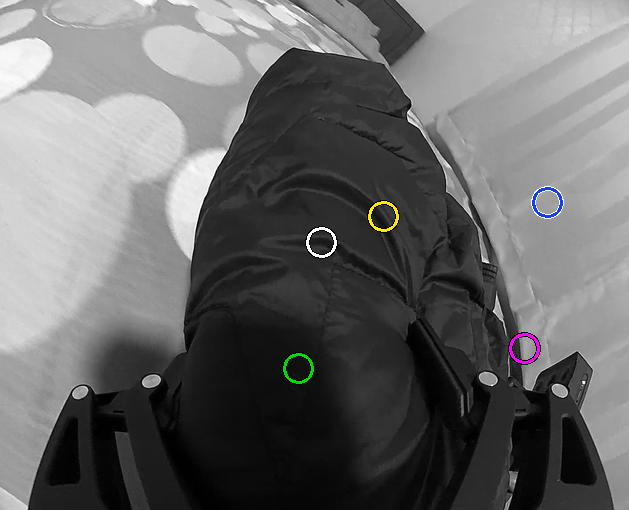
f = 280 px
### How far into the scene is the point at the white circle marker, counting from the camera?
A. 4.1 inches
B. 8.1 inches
A. 4.1 inches

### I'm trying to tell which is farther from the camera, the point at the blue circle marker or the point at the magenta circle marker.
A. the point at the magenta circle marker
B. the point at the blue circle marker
B. the point at the blue circle marker

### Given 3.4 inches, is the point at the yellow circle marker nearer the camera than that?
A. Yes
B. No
B. No

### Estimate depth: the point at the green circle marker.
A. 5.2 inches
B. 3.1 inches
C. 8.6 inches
B. 3.1 inches

